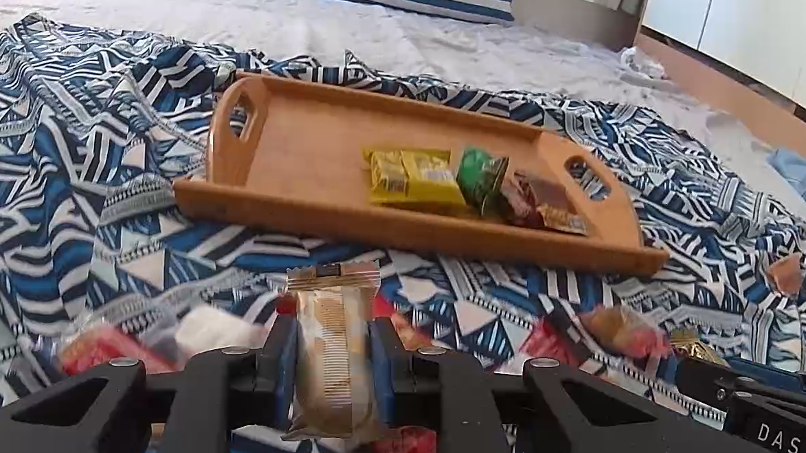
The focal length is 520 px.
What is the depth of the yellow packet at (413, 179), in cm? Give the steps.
Physical size ~ 6.6 cm
Edges: (371, 179), (455, 179)
Size in the image = 455 - 371 = 84 px
Distance = focal length * physical size / size in the image = 520 * 6.6 / 84 = 40.9 cm
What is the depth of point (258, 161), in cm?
40.9
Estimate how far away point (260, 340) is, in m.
0.229
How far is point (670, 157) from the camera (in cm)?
66.9
